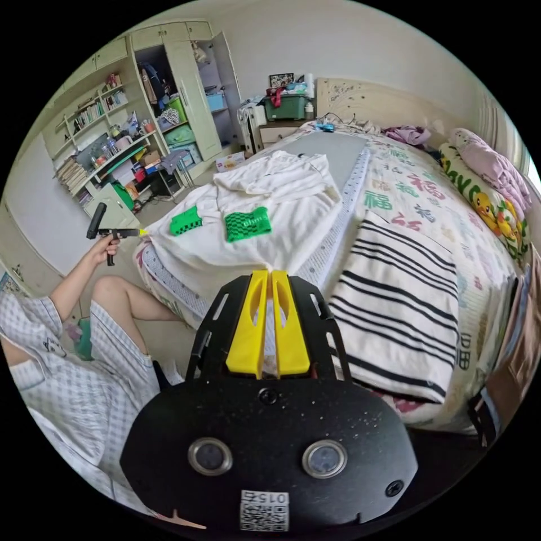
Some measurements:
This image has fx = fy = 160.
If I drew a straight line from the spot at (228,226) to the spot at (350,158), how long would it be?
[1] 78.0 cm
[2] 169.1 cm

[1] 78.0 cm

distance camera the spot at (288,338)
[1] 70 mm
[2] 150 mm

[1] 70 mm

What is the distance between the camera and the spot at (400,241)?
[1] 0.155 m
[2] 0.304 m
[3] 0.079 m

[2] 0.304 m

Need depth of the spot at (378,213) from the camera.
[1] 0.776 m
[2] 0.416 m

[2] 0.416 m

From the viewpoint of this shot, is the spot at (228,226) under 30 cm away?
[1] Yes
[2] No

[2] No

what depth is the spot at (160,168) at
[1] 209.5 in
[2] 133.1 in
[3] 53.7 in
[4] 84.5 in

[3] 53.7 in

